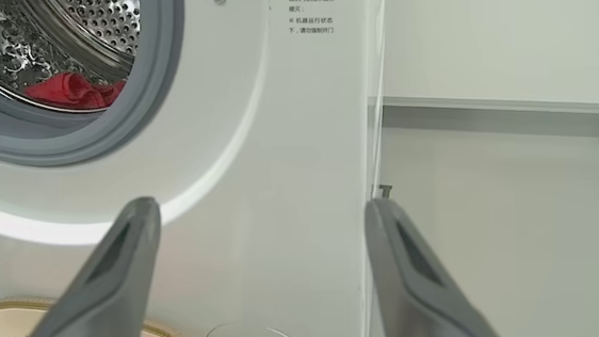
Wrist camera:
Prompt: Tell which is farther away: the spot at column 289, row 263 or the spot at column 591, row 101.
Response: spot at column 591, row 101

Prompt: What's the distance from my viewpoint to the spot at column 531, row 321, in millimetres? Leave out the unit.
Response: 642

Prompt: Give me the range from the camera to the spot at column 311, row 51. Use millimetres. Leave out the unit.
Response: 319

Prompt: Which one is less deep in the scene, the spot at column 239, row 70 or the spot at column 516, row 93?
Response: spot at column 239, row 70

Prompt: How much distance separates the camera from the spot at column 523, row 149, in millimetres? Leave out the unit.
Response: 945

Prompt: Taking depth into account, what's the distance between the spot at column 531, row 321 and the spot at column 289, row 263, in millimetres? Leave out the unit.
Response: 366

